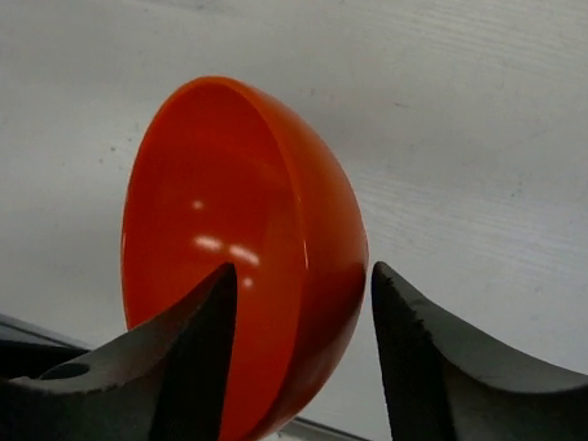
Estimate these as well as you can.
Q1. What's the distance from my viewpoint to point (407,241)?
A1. Measured from the camera, point (407,241) is 37.3cm away.

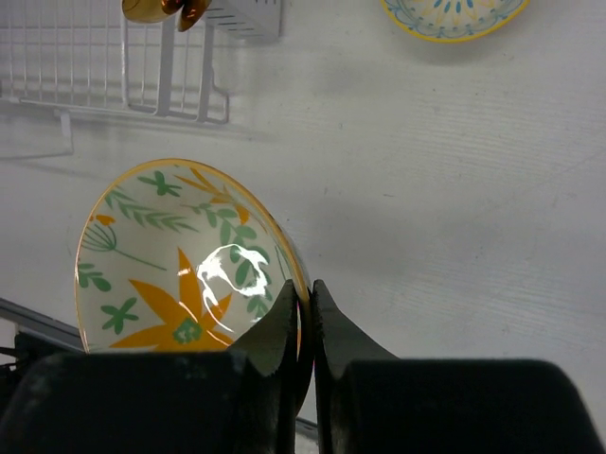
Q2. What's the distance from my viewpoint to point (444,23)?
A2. Measured from the camera, point (444,23) is 31.6cm away.

